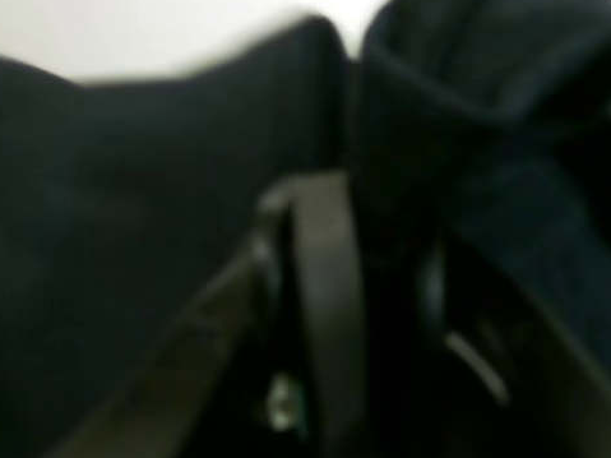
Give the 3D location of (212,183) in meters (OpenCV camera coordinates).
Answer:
(-0.023, -0.011, 0.182)

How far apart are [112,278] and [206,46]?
0.271 feet

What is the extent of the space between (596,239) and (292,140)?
0.076m

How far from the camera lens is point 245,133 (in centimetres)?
18.1

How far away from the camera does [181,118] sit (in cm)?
19.1

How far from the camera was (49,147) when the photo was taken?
0.655 feet

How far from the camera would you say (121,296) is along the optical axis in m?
0.183

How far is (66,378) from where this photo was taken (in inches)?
7.08

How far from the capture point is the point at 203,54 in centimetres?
22.5

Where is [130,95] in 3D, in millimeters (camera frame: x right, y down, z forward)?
(-49, -38, 209)

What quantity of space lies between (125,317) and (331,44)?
9.0 cm

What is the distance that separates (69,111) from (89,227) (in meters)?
0.040

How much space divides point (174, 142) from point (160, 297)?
1.62 inches

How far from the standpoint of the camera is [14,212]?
0.642 ft

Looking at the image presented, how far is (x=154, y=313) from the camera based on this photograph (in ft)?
0.584

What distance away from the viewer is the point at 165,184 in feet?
0.612

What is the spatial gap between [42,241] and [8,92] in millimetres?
58

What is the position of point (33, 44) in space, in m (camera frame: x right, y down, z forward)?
(-0.090, -0.061, 0.249)
